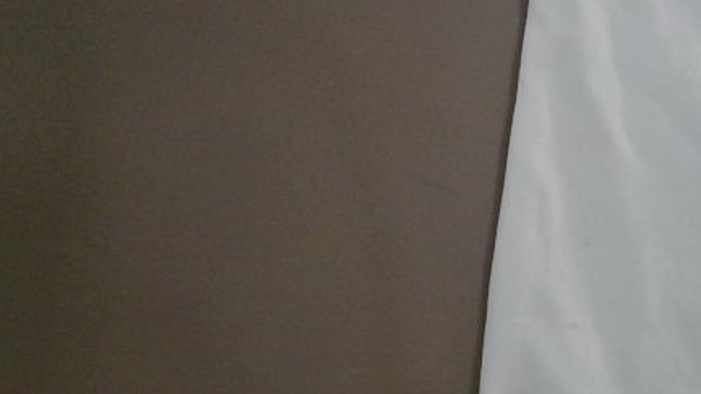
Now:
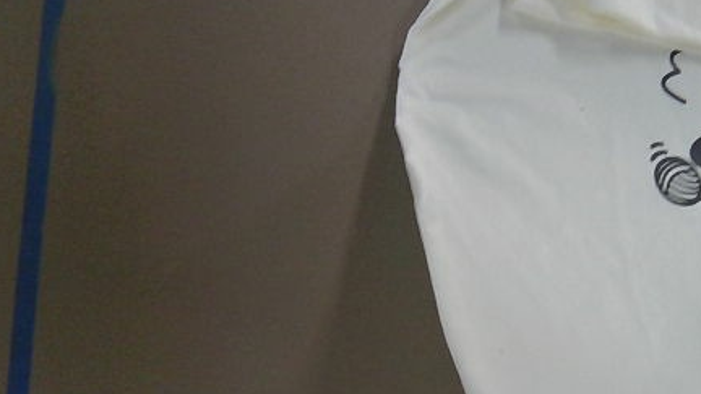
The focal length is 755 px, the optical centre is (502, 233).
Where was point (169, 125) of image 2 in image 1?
[38, 227]
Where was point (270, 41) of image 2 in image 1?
[254, 63]
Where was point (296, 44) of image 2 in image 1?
[304, 70]
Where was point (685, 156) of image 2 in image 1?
out of view
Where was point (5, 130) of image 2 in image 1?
out of view
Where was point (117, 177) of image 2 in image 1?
out of view
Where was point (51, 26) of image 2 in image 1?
out of view
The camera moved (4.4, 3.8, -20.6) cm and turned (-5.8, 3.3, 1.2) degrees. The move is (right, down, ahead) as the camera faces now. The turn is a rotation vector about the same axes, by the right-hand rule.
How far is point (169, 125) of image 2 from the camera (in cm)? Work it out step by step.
Match in image 1: (38, 227)
Lens distortion: small
Without the rotation = (38, 227) rotated by (5.8, -3.3, -1.2) degrees = (-28, 159)
Disparity in x = -28 - 169 = -197 px
Pixels from centre = -28 - 502 = -530 px
Depth = (focal length * move right - pixels from centre * move ahead) / disparity = (755 * 4.4 - (-530) * (-20.6)) / (-197) = (3322 - 10918) / (-197) = -7596 / (-197) = 38.6 cm
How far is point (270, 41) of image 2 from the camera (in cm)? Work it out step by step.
Match in image 1: (254, 63)
Lens distortion: small
Without the rotation = (254, 63) rotated by (5.8, -3.3, -1.2) degrees = (192, -18)
Disparity in x = 192 - 270 = -78 px
Pixels from centre = 192 - 502 = -310 px
Depth = (focal length * move right - pixels from centre * move ahead) / disparity = (755 * 4.4 - (-310) * (-20.6)) / (-78) = (3322 - 6386) / (-78) = -3064 / (-78) = 39.3 cm
